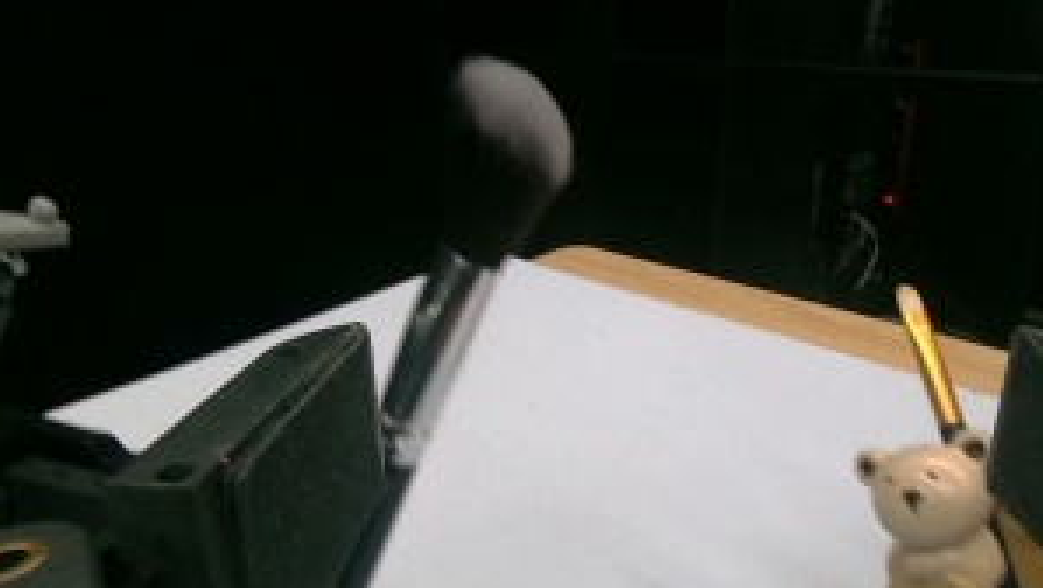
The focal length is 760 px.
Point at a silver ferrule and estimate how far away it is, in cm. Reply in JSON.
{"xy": [460, 285], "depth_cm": 14.8}
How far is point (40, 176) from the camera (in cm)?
91.7
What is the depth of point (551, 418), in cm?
40.4
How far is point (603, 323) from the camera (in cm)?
50.9
